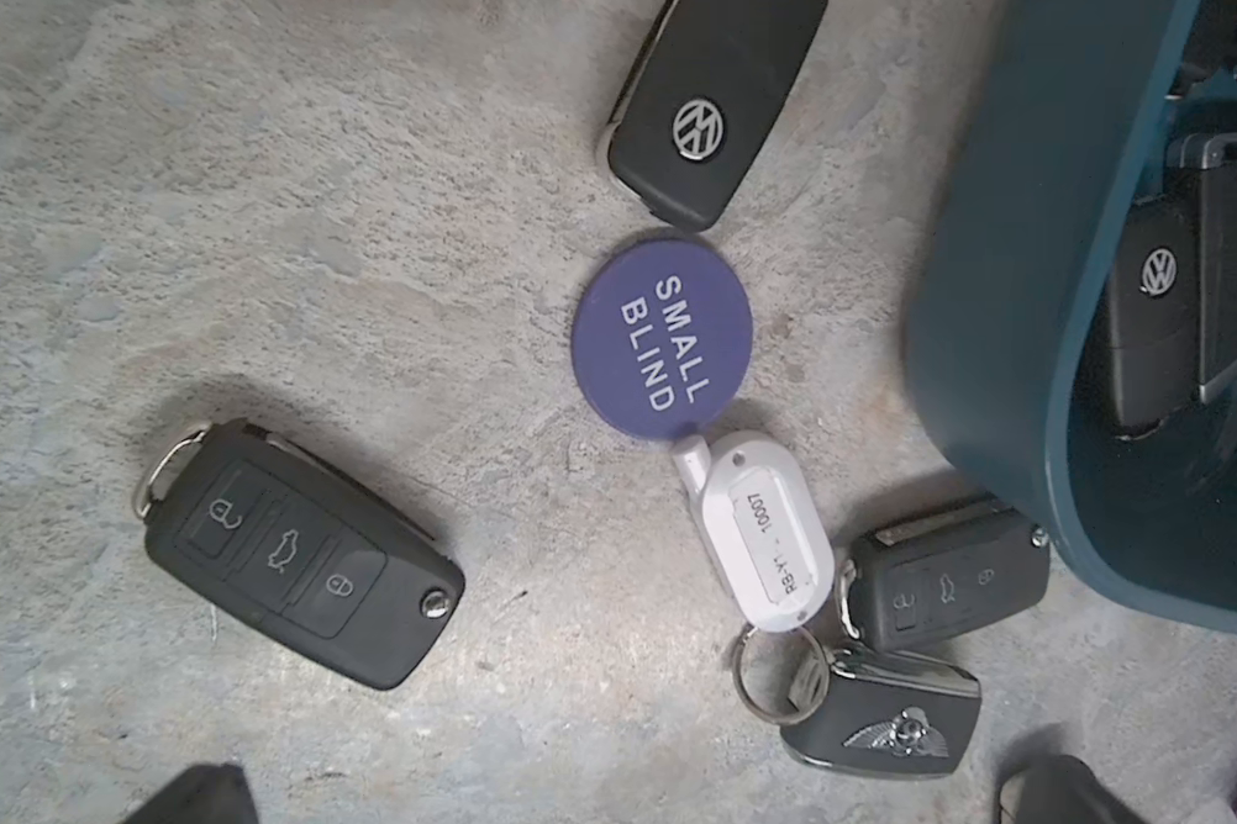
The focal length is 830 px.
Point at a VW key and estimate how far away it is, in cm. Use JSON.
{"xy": [725, 64], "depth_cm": 18.2}
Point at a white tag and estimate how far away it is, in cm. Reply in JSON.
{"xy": [761, 539], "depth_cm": 21.3}
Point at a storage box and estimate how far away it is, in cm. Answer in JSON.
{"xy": [1051, 218], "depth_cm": 18.2}
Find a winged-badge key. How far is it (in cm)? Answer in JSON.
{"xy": [891, 716], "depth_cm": 23.2}
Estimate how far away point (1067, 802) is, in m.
0.083
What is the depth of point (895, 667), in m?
0.234
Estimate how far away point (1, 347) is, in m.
0.159
